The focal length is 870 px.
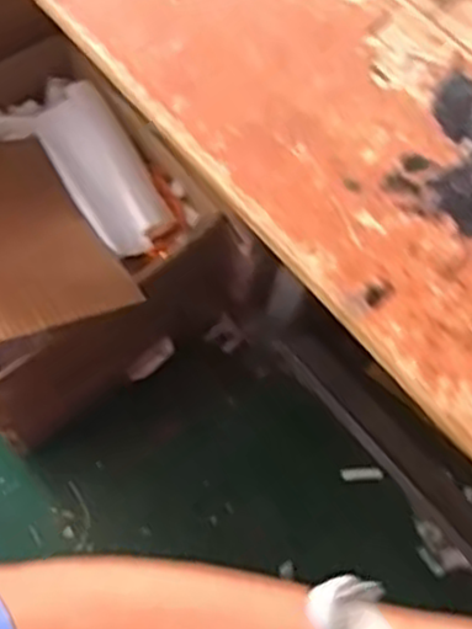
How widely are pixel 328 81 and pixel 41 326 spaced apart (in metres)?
0.438

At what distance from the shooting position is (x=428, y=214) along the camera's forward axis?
1.521 ft

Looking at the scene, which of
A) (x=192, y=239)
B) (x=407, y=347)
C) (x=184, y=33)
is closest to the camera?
(x=407, y=347)

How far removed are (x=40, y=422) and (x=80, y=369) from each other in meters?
0.149

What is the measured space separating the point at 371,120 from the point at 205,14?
116 millimetres

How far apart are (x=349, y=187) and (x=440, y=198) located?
0.049m

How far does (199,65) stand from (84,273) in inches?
16.36

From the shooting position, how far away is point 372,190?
0.466 meters

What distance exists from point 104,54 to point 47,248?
0.413 metres

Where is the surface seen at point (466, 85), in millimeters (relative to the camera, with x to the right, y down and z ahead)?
(132, -131, 488)

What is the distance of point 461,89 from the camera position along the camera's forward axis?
0.487 metres

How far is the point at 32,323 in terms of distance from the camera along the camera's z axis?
82.4 centimetres

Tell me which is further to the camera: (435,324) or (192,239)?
(192,239)

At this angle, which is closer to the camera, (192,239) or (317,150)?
(317,150)

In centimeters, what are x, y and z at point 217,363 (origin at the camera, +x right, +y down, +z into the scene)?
(-2.6, 6.5, 122.0)

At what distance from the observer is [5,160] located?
3.085 feet

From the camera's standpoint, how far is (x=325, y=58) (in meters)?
0.486

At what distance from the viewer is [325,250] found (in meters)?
0.454

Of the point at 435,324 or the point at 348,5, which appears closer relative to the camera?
the point at 435,324

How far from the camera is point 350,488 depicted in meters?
1.184

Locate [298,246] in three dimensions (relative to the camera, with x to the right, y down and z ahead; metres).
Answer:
(0.033, -0.036, 0.454)

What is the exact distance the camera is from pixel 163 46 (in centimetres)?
48.4

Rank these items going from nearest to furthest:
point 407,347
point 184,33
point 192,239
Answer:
point 407,347 < point 184,33 < point 192,239
